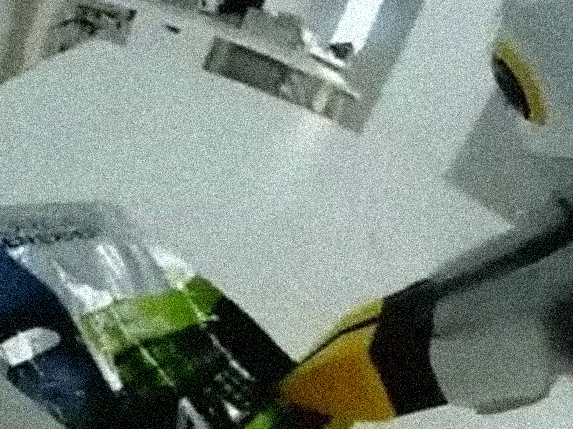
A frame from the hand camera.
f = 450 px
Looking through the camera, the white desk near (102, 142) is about 39.0 centimeters away.
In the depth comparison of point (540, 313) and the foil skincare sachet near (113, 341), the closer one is point (540, 313).
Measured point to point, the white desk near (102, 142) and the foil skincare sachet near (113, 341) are 30.0 centimeters apart.
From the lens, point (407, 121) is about 259.2 centimeters away.
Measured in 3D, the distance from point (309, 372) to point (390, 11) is 291.7 centimeters.
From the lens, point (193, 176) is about 40.7 centimeters away.
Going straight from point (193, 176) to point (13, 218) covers 26.8 centimeters.
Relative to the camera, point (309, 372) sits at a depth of 14.7 centimeters.
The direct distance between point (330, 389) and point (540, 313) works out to 7.4 centimeters.
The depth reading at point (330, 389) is 13.9 centimeters.
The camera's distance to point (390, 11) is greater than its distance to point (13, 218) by 248.8 centimeters.
